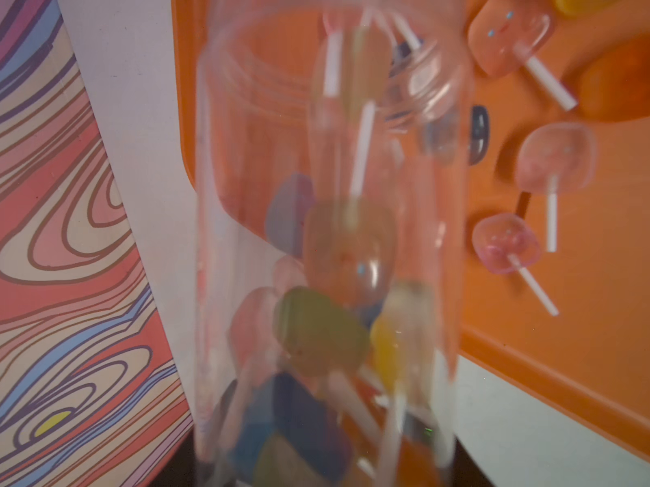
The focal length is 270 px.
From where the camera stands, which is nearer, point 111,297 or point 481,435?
point 481,435

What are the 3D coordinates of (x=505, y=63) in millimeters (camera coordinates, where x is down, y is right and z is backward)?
(-58, 62, -98)

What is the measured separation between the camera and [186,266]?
0.864ft

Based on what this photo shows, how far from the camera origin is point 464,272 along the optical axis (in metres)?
0.14

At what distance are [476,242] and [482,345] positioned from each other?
2.14 inches

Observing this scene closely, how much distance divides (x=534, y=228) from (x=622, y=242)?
0.03m

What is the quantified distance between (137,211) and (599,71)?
0.33 metres

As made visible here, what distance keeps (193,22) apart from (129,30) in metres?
0.07

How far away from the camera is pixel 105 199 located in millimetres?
294

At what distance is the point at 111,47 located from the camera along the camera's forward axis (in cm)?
19.2

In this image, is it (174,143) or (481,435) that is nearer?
(481,435)

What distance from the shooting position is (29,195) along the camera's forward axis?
0.783ft

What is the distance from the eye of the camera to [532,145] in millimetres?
104

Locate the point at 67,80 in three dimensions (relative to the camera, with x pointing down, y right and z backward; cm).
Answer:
(-14.8, -25.1, -24.4)

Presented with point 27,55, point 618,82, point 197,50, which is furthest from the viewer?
point 27,55

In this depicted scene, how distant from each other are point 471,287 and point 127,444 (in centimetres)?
51.4

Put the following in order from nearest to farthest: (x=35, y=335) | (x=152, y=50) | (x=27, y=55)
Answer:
1. (x=152, y=50)
2. (x=27, y=55)
3. (x=35, y=335)

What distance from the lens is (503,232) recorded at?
0.393ft

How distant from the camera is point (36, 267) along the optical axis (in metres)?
0.26

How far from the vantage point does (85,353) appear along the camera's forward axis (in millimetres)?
311

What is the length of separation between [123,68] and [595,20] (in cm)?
26.6

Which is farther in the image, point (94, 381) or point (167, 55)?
point (94, 381)

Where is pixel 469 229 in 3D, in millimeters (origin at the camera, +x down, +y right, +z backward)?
(-6, 64, -127)
